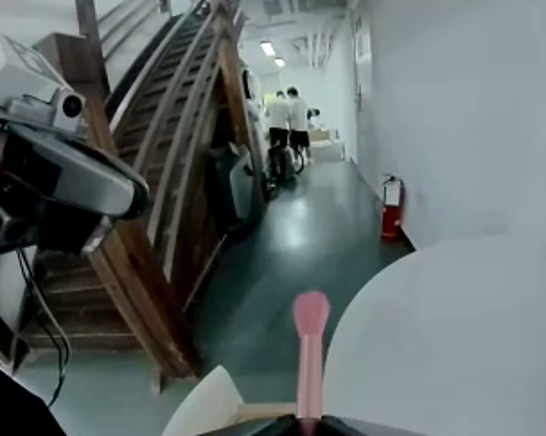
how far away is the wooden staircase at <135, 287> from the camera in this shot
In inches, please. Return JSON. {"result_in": 34.3}
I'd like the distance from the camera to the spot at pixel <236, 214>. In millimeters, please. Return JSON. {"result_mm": 2144}
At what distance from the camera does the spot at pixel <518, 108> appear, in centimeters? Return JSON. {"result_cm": 59.5}
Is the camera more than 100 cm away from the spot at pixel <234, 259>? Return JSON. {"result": true}
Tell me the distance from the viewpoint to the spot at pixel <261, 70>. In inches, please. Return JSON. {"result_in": 195.9}
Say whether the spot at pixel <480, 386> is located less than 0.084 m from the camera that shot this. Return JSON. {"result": false}
